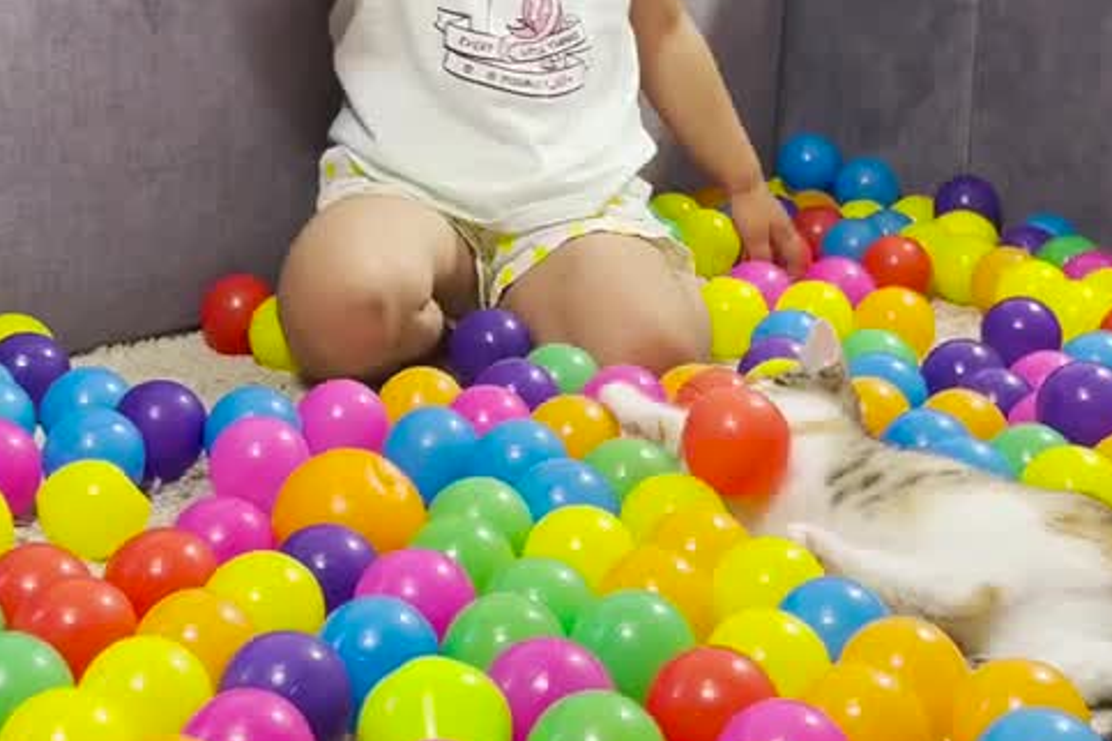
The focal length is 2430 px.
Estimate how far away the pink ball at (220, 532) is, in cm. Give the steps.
Endpoints: (173, 524), (271, 524)
Actual size ≈ 6.7 cm
Apparent size = 271 - 173 = 98 px
Depth = focal length * actual size / apparent size = 2430 * 6.7 / 98 = 166.1 cm
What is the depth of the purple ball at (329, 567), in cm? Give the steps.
Endpoints: (303, 527), (354, 596)
Actual size ≈ 5.6 cm
Apparent size = sqrt((354 - 303)^2 + (596 - 527)^2) = 86 px
Depth = focal length * actual size / apparent size = 2430 * 5.6 / 86 = 158.2 cm
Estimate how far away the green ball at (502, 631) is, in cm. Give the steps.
Endpoints: (442, 654), (547, 607)
Actual size ≈ 6.8 cm
Apparent size = sqrt((547 - 442)^2 + (654 - 607)^2) = 115 px
Depth = focal length * actual size / apparent size = 2430 * 6.8 / 115 = 143.7 cm
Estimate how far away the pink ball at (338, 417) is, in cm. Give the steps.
Endpoints: (299, 416), (389, 417)
Actual size ≈ 7.0 cm
Apparent size = sqrt((389 - 299)^2 + (417 - 416)^2) = 90 px
Depth = focal length * actual size / apparent size = 2430 * 7.0 / 90 = 189.0 cm
